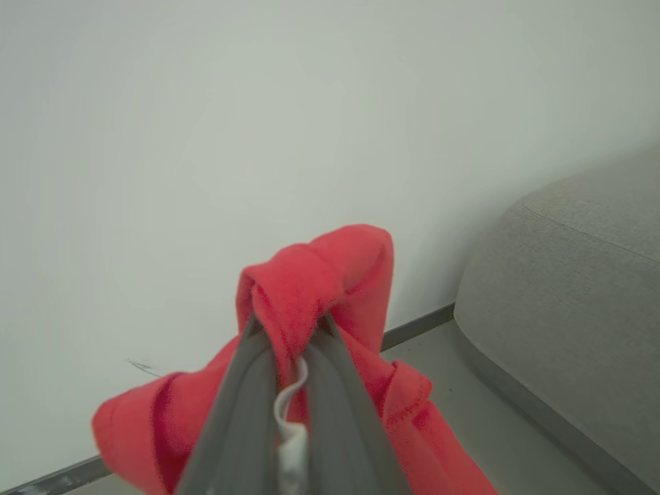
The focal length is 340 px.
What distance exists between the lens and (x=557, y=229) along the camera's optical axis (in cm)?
40.7

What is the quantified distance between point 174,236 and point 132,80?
0.15 m

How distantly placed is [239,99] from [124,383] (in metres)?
0.37

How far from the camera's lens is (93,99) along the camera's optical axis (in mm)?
251

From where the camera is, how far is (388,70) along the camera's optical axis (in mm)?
376

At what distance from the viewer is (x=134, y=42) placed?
0.811 feet

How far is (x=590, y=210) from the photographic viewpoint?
1.317ft

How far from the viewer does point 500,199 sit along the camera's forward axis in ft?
1.99

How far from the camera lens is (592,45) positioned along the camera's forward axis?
52.8 cm

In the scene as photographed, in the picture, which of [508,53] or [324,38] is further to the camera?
[508,53]

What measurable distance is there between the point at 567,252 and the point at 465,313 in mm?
178

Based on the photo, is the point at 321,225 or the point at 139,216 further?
the point at 321,225

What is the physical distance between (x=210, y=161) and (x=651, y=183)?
525 mm

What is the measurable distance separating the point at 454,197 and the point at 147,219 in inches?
17.37

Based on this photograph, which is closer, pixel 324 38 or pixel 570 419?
pixel 324 38

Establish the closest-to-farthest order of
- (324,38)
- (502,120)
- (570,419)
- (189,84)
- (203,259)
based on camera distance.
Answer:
(189,84), (324,38), (203,259), (570,419), (502,120)

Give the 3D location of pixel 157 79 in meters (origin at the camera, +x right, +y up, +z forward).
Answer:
(-0.148, 0.145, 0.268)

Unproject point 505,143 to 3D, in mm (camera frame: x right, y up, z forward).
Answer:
(271, 162, 539)

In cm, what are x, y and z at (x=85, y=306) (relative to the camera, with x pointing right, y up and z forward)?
(-25.8, -6.4, 32.9)

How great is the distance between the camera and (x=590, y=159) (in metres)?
0.69

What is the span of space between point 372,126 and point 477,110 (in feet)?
0.57

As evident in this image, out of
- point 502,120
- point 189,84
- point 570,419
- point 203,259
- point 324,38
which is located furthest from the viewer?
point 502,120

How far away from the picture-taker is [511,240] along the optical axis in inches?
17.77
